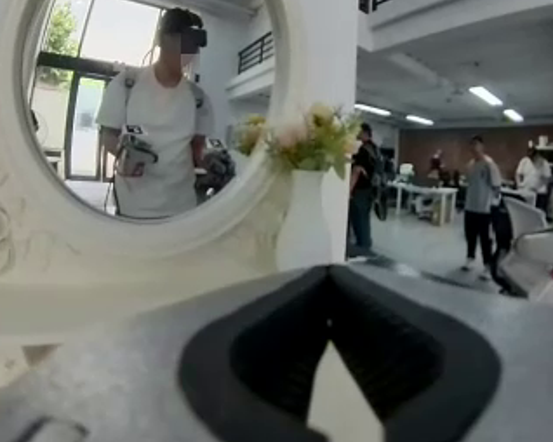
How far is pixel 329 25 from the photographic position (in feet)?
1.764

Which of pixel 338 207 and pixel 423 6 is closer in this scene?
pixel 338 207

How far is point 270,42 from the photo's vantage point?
1.560ft

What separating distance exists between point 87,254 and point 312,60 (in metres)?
0.609

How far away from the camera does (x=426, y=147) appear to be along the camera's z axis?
5.062m

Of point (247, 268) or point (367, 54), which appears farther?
point (367, 54)

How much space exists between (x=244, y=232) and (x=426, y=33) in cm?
299.5

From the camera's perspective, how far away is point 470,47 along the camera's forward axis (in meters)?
2.493

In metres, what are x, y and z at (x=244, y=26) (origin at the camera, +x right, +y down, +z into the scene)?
(-0.085, -0.409, 0.466)

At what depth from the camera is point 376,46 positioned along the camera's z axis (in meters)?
2.648

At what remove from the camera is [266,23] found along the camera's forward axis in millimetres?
462

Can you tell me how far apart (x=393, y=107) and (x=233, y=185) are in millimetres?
5285

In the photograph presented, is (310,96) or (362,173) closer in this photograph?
(310,96)

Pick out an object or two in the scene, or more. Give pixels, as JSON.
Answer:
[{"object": "mirror", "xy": [143, 105]}]

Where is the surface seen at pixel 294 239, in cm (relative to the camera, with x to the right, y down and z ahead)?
(3.3, 3.4, 49.9)

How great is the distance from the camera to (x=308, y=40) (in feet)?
1.692

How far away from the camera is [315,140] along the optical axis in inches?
18.20

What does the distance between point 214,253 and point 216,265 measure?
0.026 meters
